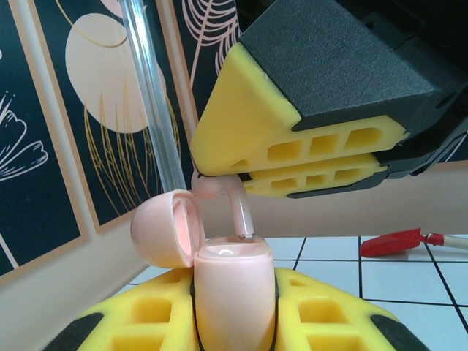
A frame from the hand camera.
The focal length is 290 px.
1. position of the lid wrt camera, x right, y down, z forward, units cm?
-1.8, 1.3, 7.6
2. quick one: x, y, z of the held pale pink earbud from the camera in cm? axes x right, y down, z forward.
0.2, 0.8, 9.2
